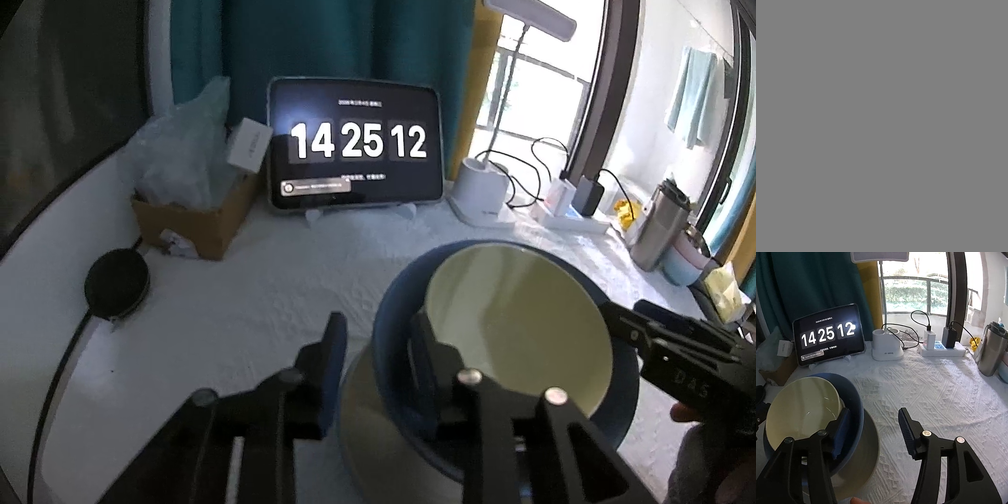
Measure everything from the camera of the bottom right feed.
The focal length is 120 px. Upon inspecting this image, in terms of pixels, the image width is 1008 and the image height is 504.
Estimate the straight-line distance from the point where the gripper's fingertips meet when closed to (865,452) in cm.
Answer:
8.5

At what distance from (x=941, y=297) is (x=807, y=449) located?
222.3cm

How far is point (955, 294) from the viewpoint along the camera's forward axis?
0.351m

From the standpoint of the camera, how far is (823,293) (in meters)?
0.318

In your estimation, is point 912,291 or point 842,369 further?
point 912,291

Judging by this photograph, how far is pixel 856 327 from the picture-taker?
36.9cm

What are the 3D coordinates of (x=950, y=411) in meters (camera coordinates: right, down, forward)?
(0.152, 0.074, 0.225)

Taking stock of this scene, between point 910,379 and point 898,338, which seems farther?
point 898,338

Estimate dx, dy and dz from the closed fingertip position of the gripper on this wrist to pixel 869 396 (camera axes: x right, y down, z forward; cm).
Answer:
(-2.1, 0.6, 14.4)

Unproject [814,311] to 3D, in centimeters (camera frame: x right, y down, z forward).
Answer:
(-24.5, -24.9, 34.4)

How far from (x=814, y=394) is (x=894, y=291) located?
1.938 m

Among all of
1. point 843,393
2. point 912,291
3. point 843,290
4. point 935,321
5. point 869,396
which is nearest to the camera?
point 843,393

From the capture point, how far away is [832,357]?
1.223 ft

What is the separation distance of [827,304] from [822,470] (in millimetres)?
482

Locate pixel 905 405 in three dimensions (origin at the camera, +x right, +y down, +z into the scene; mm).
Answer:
(50, 59, 250)

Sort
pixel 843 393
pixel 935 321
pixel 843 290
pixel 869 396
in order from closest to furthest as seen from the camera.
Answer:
pixel 843 393
pixel 869 396
pixel 843 290
pixel 935 321

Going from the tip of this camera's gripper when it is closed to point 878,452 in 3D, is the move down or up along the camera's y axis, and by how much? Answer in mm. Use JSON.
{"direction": "down", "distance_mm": 62}

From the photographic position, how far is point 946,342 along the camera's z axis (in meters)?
0.358

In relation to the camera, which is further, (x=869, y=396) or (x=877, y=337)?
(x=877, y=337)

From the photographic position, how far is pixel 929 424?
0.212m

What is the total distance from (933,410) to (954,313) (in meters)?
0.469

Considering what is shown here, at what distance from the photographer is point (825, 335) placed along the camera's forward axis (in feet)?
1.152

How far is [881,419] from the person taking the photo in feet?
0.753

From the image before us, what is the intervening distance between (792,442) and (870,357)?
352 millimetres

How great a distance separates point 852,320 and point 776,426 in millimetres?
367

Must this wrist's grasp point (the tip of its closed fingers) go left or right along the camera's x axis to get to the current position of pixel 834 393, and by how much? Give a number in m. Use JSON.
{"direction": "left", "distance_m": 0.050}

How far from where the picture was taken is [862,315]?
37.2 centimetres
